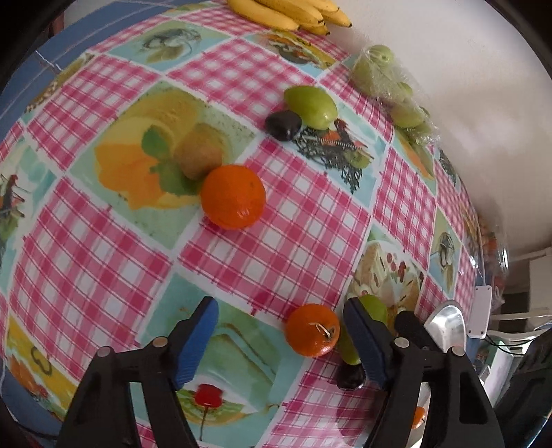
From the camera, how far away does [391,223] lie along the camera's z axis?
8.22 inches

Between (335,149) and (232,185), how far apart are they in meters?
0.132

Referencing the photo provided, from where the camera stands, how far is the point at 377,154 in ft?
0.722

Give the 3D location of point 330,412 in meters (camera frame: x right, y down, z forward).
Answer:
(0.047, 0.158, 0.147)

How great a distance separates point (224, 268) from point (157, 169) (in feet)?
0.281

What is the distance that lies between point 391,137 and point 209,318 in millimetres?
304

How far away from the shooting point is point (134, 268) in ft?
0.365

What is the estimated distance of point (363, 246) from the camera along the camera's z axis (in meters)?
0.186

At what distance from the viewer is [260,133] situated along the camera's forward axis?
0.163 m

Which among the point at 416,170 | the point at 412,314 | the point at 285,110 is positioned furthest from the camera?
the point at 416,170

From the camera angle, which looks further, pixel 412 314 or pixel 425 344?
pixel 412 314

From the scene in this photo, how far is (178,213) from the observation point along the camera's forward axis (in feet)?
0.423

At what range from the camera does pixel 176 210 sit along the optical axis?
129 millimetres

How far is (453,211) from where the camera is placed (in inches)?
11.60

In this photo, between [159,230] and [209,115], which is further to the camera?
[209,115]

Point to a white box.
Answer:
[479, 315]

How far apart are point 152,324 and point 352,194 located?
0.646 feet

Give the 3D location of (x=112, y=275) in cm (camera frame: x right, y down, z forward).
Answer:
(-10.7, 2.1, 10.4)
